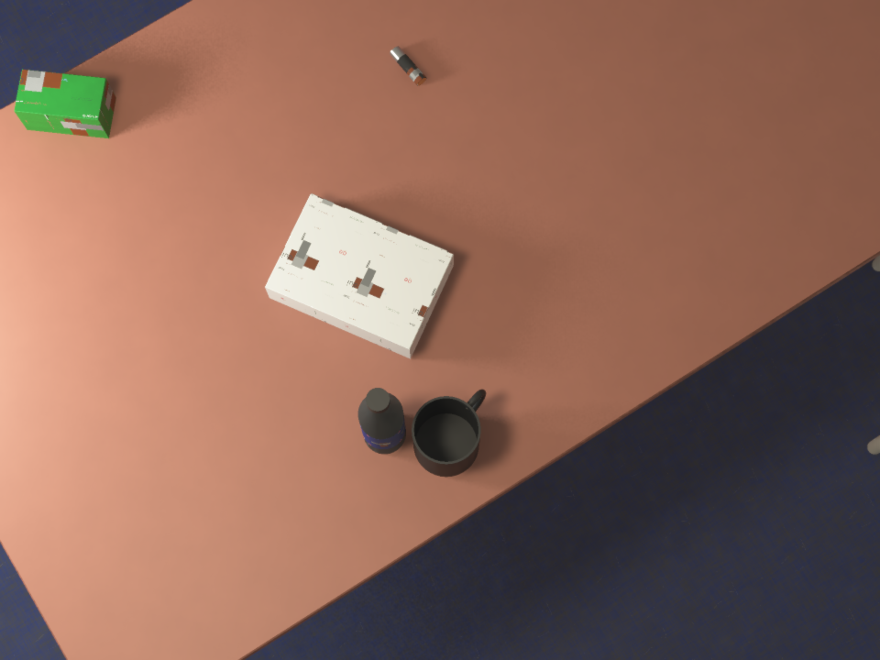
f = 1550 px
So how far is the mug at (447, 434) from the battery at (408, 65) (m)? Answer: 0.55
Where along the depth axis is the battery at (408, 65), counting from the camera (m)? Answer: 2.29
Quick one: depth of the bottle at (382, 422) (m)? Answer: 2.00
Report the depth value at the surface at (335, 248). (Unit: m) Answer: 2.18
Need the closer of the surface at (58, 57) and the box at (65, 104) to the camera. Answer: box at (65, 104)
